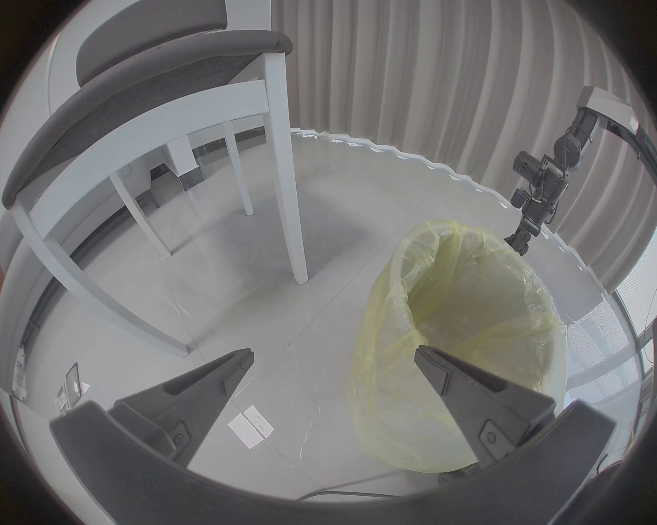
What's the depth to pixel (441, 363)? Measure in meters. Its depth is about 0.066 meters.
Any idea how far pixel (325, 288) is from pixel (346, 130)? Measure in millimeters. roughly 1549 millimeters
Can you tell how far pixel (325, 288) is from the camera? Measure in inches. 17.3 inches from the camera.
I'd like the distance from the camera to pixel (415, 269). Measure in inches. About 6.8 inches.
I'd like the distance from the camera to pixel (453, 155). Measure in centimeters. Looks like 91.9 centimeters.
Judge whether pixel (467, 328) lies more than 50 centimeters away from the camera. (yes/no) no
